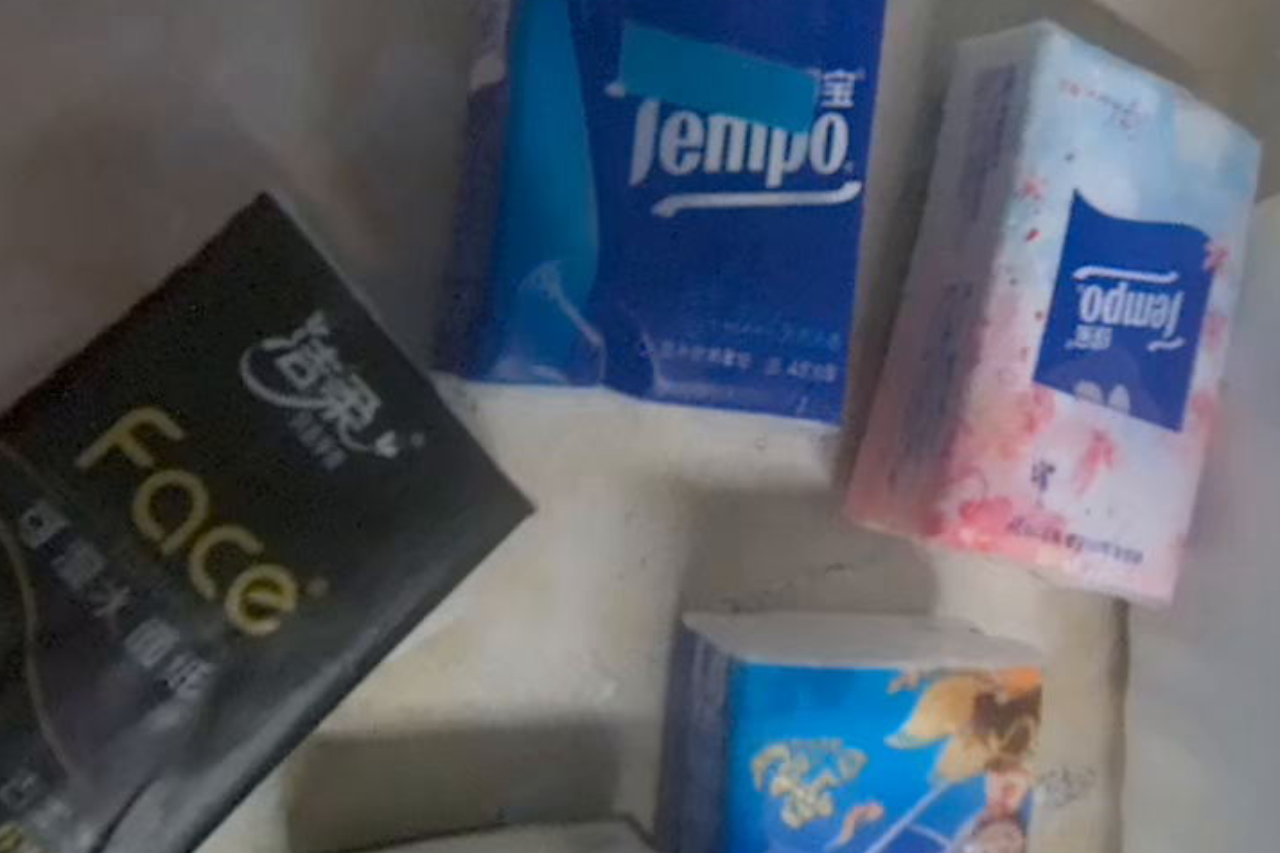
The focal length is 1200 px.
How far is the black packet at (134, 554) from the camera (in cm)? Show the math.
Real span ≈ 4.4 cm
Edge pixels: (6, 411), (299, 740)
Span in the image = √((299 - 6)² + (740 - 411)²) = 441 px
Distance from the camera = focal length · real span / span in the image = 1200 · 4.4 / 441 = 12.0 cm
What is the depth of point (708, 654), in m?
0.168
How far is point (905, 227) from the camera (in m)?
0.198
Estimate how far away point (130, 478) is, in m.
0.125
